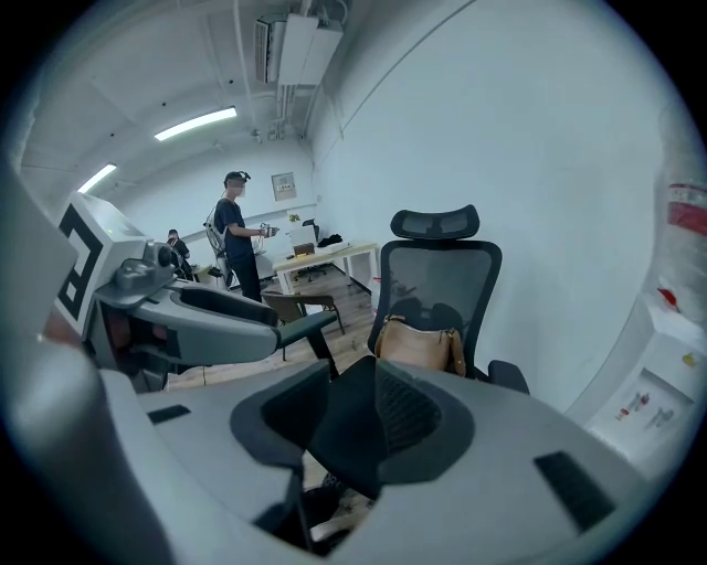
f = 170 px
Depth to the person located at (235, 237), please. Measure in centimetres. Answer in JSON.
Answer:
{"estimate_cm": 131.8}
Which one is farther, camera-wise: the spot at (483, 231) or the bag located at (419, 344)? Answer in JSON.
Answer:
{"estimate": "spot at (483, 231)"}
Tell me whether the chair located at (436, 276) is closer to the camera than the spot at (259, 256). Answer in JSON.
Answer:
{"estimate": true}
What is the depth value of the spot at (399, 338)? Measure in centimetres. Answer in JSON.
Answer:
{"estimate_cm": 61.3}
